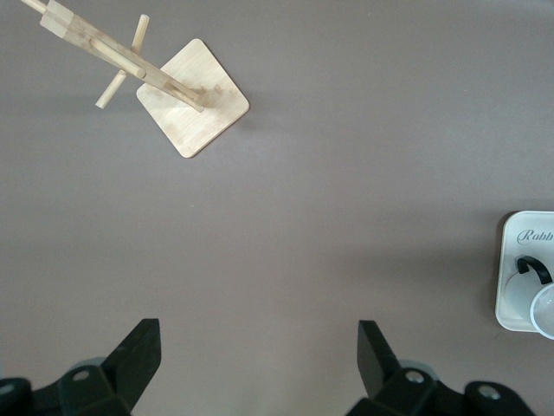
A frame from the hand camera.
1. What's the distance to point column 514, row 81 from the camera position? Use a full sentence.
Point column 514, row 81 lies at roughly 22.5 inches from the camera.
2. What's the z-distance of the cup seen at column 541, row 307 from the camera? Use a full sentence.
The image puts the cup seen at column 541, row 307 at a depth of 22.5 inches.
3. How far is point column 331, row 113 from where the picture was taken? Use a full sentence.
From the viewpoint of this photo, point column 331, row 113 is 24.0 inches away.
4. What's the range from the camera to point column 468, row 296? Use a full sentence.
Along the camera's viewing axis, point column 468, row 296 is 24.4 inches out.
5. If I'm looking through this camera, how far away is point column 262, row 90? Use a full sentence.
The image puts point column 262, row 90 at a depth of 24.3 inches.
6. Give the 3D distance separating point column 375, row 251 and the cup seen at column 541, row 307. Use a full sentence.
The cup seen at column 541, row 307 lies at a distance from point column 375, row 251 of about 11.5 inches.
